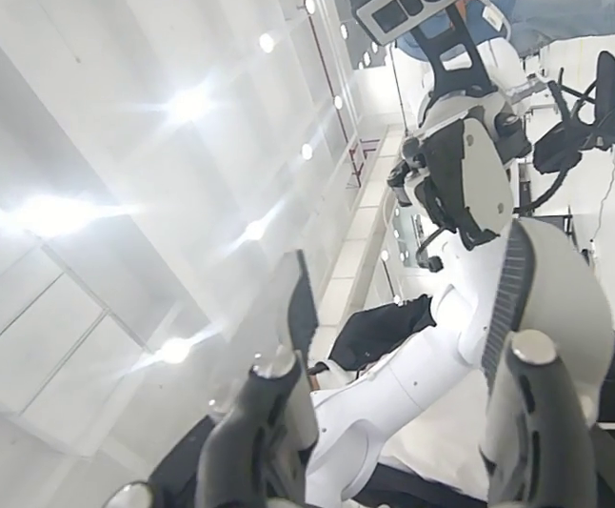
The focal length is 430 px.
Prompt: distance camera the point at (455, 168)
(in feet)
Response: 0.6

Prompt: Can you measure the point at (29, 73) to the point at (262, 159)? (in feet)
Response: 7.7

Prompt: From the camera's viewpoint, is the point at (525, 9) closer in than the point at (128, 160)? Reply YES or NO.
Response: YES

Prompt: At what distance from the camera does the point at (605, 227) appear? (in feet)
Response: 11.4

Prompt: Depth to the point at (29, 73), please. (in feet)
Response: 12.7

